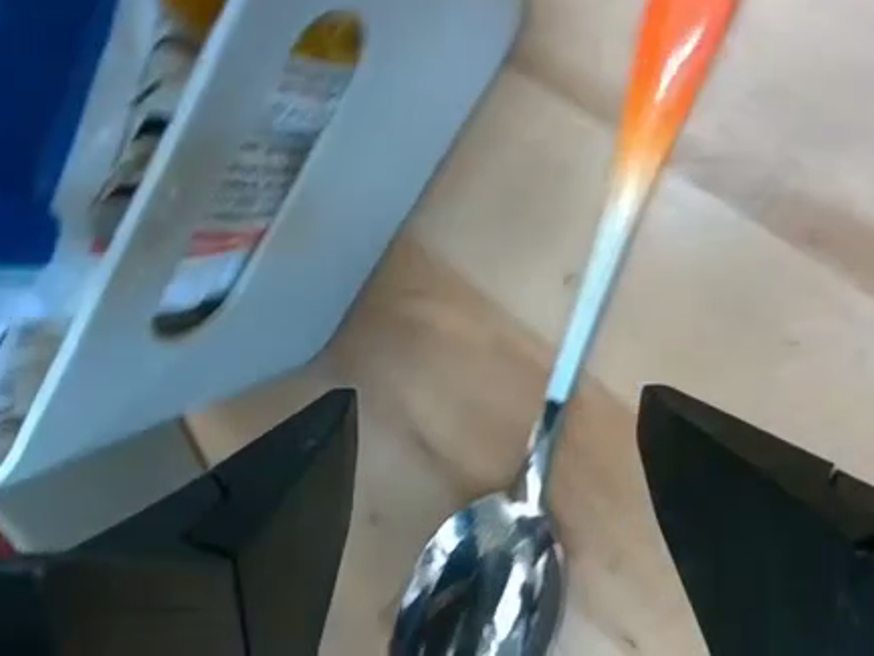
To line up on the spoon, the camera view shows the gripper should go down.
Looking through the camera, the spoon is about 136 mm away.
